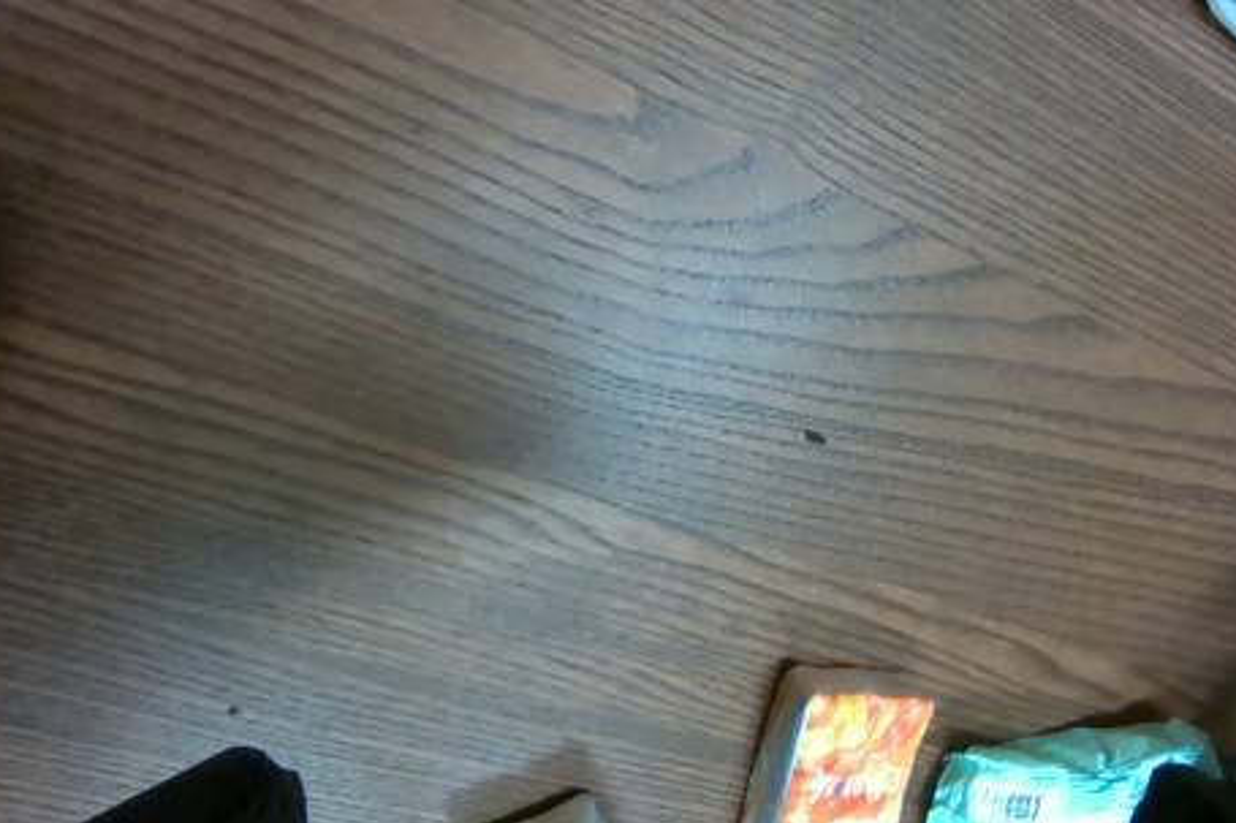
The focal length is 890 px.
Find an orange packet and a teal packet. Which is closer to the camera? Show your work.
Orange packet: at (821, 813), depth ≈ 30.8 cm
Teal packet: at (1039, 797), depth ≈ 34.0 cm
Compare the depths: 30.8 < 34.0
Answer: orange packet
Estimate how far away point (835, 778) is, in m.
0.306
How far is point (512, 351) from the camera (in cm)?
26.7
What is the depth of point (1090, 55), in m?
0.299
